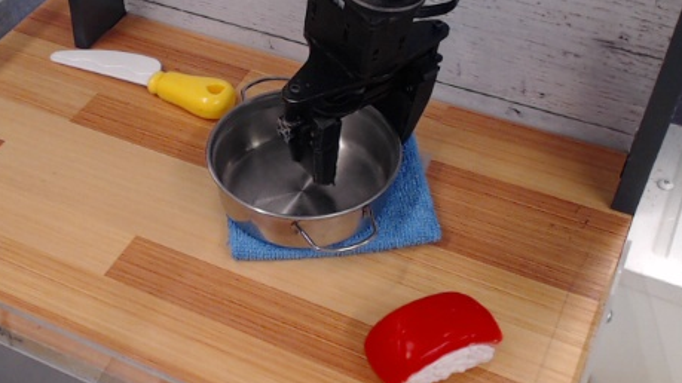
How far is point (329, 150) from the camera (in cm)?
44.7
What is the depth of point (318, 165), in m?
0.454
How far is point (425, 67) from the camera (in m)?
0.462
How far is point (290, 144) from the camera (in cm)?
46.8
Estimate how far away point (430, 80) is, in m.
0.464
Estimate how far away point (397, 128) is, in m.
0.492
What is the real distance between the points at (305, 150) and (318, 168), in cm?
1.8
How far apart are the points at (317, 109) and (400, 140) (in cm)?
8.0
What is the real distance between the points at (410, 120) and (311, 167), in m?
0.060
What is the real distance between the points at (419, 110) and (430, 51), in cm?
3.3
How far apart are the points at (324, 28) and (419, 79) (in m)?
0.059
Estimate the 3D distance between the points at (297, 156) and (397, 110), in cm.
6.0
